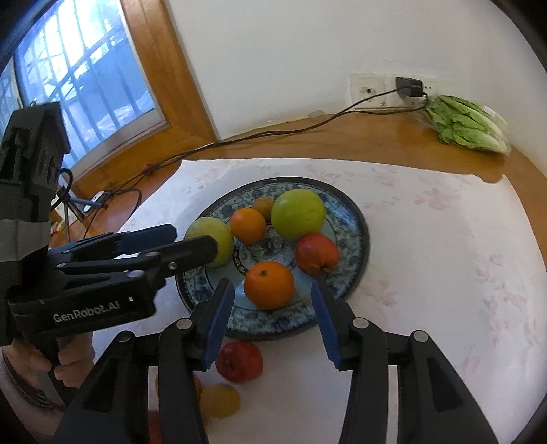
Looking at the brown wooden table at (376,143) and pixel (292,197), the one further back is the brown wooden table at (376,143).
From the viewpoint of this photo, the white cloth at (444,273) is 13.0 cm away.
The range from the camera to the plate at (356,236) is 16.5 cm.
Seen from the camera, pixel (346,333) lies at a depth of 7.2 cm.
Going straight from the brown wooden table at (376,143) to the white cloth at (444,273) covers 24.4 cm.
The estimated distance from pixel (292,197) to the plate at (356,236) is 6.1 cm.
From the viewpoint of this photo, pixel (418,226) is 16.8 cm away.
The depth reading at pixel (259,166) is 31.3 cm.
